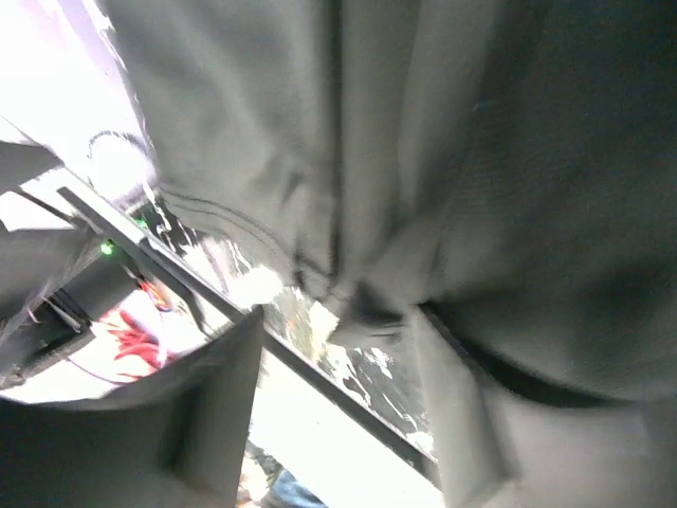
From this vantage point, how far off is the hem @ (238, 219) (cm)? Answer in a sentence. The hem @ (238, 219) sits 19.9 centimetres from the camera.
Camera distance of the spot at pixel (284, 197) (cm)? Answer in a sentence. Looking through the camera, the spot at pixel (284, 197) is about 16.0 centimetres away.
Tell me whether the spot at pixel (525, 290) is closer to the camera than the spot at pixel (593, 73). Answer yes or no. no
